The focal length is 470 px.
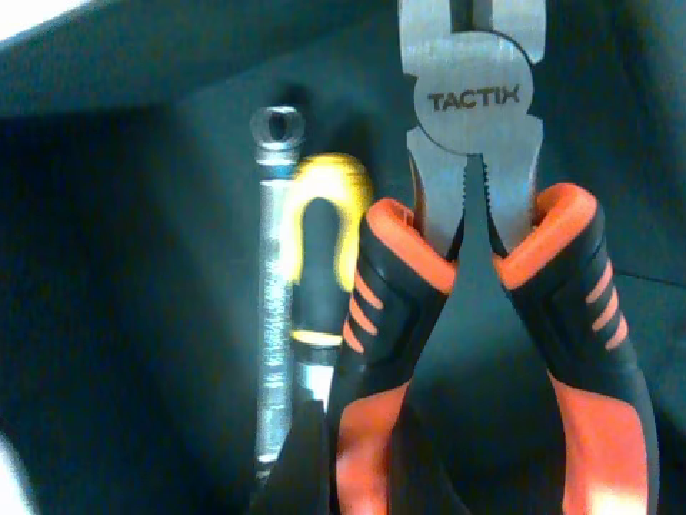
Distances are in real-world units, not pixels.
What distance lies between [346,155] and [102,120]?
0.095 metres

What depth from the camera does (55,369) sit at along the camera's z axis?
151 mm

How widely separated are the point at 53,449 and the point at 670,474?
0.197 metres

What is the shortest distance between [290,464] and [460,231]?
0.147ft

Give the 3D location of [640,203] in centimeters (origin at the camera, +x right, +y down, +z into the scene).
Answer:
(8.3, -1.5, 12.5)

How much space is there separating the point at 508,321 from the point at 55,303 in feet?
0.566

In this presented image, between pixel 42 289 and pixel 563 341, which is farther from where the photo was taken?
pixel 42 289

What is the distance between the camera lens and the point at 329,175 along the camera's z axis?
16.1 centimetres

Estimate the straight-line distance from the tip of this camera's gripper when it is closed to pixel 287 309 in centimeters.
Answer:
8.8

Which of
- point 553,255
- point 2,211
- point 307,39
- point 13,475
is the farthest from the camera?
point 307,39

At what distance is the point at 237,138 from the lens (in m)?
0.186

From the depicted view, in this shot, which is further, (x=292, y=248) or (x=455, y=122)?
(x=292, y=248)

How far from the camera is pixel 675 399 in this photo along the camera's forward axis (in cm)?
14.2

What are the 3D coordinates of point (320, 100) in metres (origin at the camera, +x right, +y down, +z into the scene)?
(-0.009, -0.062, 0.184)

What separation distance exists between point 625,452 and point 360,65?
0.158 meters

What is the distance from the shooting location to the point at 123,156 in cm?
18.7

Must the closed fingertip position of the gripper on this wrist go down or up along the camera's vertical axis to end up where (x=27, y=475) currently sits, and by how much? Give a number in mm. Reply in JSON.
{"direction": "down", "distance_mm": 24}

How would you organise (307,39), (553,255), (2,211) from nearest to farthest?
1. (553,255)
2. (2,211)
3. (307,39)

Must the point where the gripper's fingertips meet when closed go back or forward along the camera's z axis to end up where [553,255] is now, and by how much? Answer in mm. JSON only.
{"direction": "back", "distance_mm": 27}

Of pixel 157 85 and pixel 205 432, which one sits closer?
pixel 157 85

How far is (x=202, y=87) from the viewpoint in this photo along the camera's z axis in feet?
0.602

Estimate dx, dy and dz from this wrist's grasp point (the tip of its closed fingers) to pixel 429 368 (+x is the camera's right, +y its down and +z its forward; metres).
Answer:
(0.034, 0.013, 0.102)

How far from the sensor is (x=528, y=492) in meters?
0.186

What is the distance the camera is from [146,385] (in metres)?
0.195

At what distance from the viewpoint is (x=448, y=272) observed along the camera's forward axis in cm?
7.4

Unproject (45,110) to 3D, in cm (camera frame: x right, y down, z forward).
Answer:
(-9.6, -4.7, 15.2)

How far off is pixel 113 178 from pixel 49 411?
9.1cm
